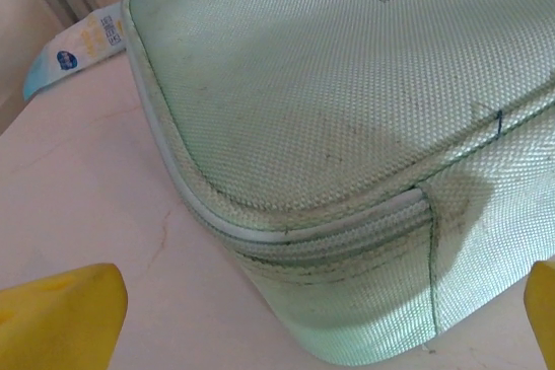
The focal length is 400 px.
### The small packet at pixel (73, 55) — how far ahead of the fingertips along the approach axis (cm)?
29.5 centimetres.

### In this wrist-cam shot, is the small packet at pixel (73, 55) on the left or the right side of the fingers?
Looks like left.

